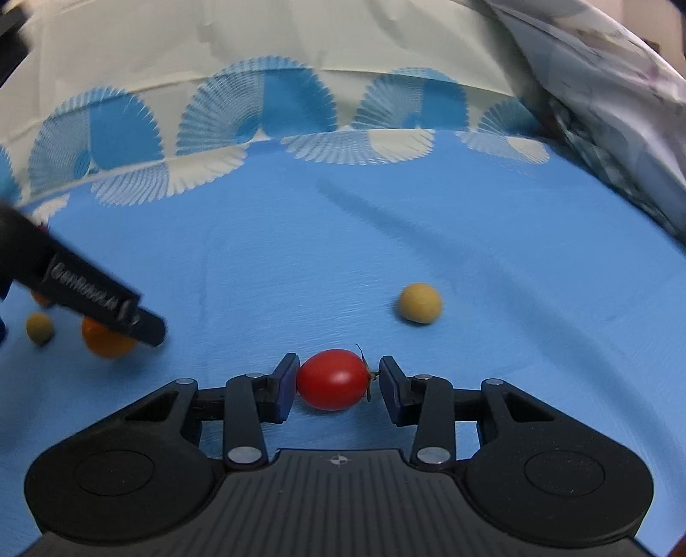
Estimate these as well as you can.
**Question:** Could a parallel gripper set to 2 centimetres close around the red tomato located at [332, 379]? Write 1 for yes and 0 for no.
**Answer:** 0

